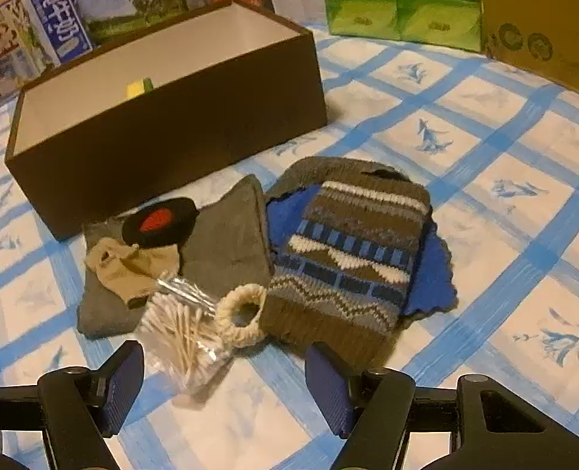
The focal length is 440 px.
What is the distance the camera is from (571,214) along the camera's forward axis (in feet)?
1.15

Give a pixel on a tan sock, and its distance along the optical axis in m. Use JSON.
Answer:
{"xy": [130, 270], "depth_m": 0.366}

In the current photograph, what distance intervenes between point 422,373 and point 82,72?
0.58m

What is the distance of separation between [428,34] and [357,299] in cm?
50.1

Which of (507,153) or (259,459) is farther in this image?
(507,153)

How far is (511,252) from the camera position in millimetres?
338

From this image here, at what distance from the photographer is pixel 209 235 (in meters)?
0.39

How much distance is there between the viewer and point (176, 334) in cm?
31.6

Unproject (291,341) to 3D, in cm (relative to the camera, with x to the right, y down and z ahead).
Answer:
(0.2, 7.3, 29.8)

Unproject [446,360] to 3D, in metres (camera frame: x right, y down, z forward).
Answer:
(0.111, 0.085, 0.287)

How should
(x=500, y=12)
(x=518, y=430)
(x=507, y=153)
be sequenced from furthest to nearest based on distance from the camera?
1. (x=500, y=12)
2. (x=507, y=153)
3. (x=518, y=430)

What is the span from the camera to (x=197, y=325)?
319 millimetres

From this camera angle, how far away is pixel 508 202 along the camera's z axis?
375mm

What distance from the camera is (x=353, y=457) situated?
0.209ft

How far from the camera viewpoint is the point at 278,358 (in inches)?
12.27

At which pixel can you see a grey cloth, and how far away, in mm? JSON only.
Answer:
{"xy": [225, 237], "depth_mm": 380}

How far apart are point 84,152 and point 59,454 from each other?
1.305 ft

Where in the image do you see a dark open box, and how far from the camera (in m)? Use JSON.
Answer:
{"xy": [178, 131], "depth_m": 0.432}

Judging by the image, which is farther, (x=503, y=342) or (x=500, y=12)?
(x=500, y=12)

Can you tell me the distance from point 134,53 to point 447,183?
1.526 feet

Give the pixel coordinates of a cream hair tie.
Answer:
(243,312)
